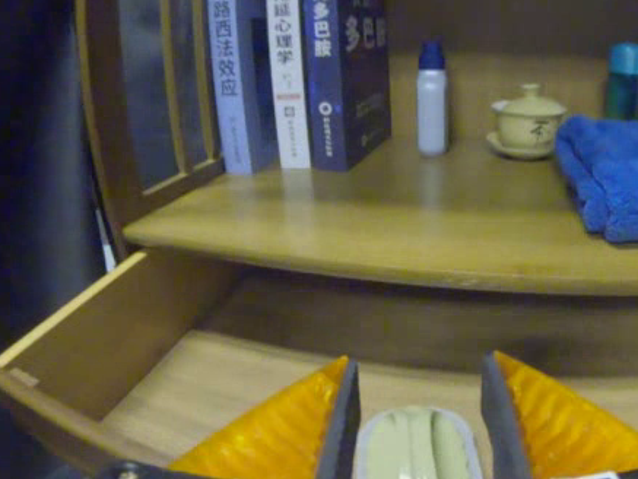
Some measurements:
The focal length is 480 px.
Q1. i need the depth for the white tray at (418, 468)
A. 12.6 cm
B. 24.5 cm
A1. B

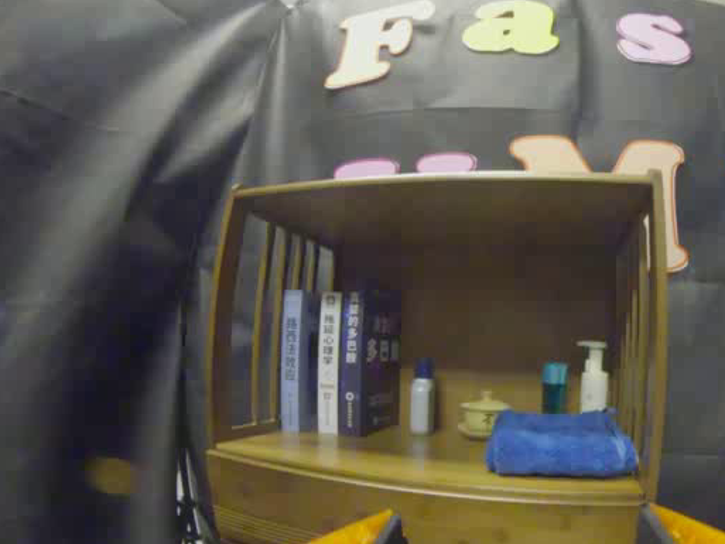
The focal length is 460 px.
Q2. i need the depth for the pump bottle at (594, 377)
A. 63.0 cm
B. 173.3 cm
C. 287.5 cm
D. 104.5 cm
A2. A

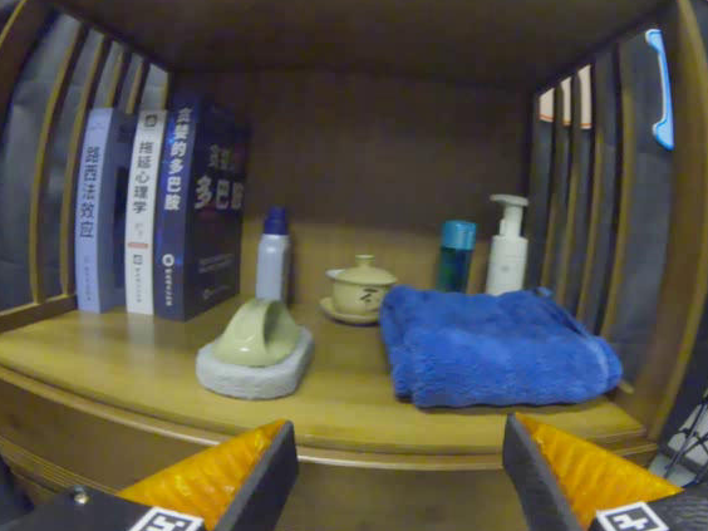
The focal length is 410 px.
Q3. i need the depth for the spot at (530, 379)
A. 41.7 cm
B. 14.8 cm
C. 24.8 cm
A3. C

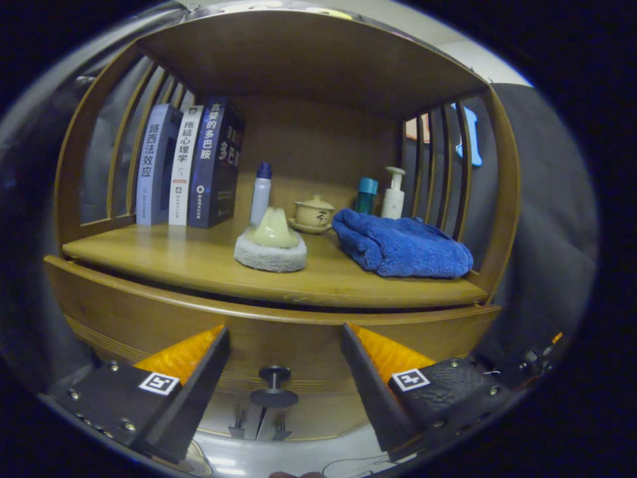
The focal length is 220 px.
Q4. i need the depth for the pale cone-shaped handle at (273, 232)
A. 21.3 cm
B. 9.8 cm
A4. A

